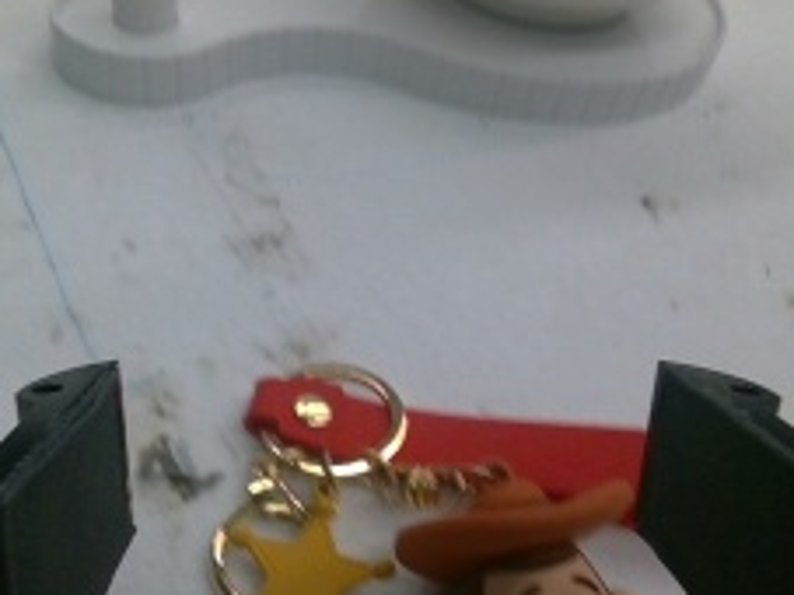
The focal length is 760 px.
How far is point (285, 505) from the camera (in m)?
0.151
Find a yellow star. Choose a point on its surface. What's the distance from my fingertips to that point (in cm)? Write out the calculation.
Where the fingertips would meet: pixel (383, 452), depth ≈ 11.4 cm
Yellow star: pixel (316, 575), depth ≈ 14.3 cm
Forward = object depth − fingertip depth = 14.3 − 11.4 = 2.9 cm
Right of the fingertips ≈ -1.0 cm
Down from the fingertips ≈ 2.5 cm
Straight-line distance = √(forward² + right² + down²) = √(2.9² + (-1.0)² + 2.5²) = 4.0 cm
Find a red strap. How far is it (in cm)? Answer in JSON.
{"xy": [568, 456], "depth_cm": 15.7}
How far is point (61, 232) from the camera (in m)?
0.193
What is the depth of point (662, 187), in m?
0.237
